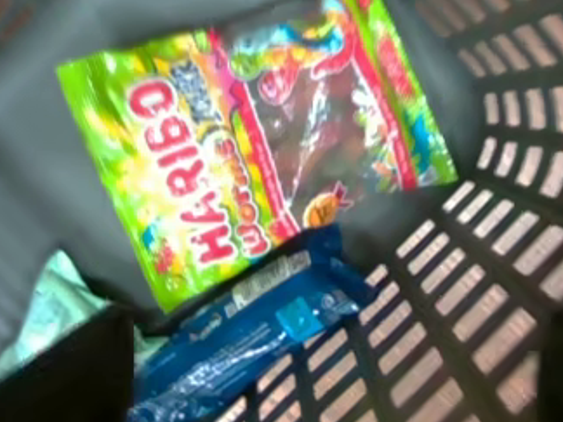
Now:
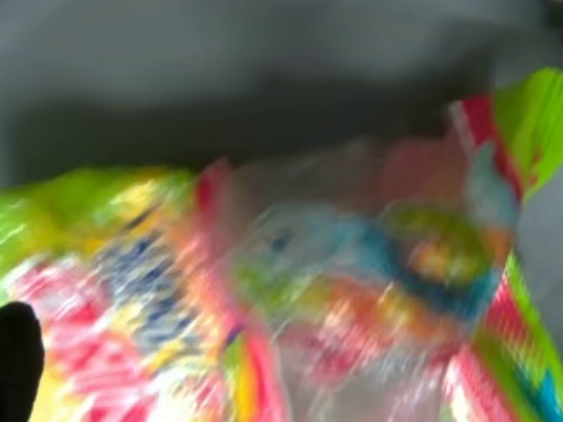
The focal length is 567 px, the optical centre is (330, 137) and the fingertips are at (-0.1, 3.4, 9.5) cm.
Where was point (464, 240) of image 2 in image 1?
[322, 22]
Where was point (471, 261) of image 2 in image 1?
[326, 28]
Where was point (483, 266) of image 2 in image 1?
[330, 28]
